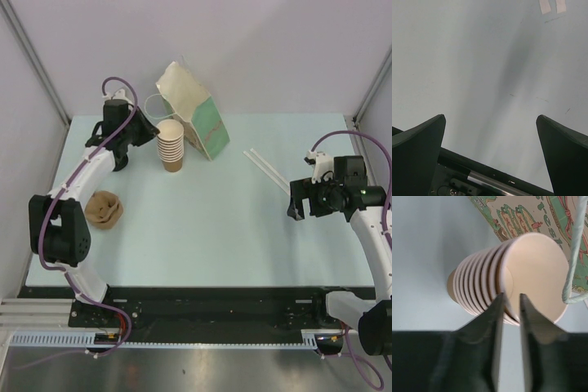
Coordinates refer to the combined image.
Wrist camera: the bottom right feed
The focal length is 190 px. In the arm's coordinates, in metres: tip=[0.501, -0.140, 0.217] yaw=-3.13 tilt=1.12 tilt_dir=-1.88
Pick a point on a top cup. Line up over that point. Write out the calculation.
Top cup: pixel (531, 273)
Going straight down, the gripper lands at: (445, 300)
Error right in the image ≈ 0.059 m
Error up in the image ≈ 0.029 m
Image right, in the arm's axes = (cos(yaw), sin(yaw)) = (cos(-3.13), sin(-3.13)) = (-1.000, -0.012)
Image up, in the arm's axes = (-sin(yaw), cos(yaw)) = (0.012, -1.000)
Move = error right * image right + error up * image up = 0.059 * (-1.000, -0.012) + 0.029 * (0.012, -1.000) = (-0.059, -0.030) m
Goal = tip + move = (0.501, -0.140) + (-0.059, -0.030) = (0.442, -0.170) m
Distance to move = sqrt((-0.059)^2 + (-0.030)^2) = 0.066 m
Lined up before the move (within 0.02 m)? 0.066 >= 0.02, so no
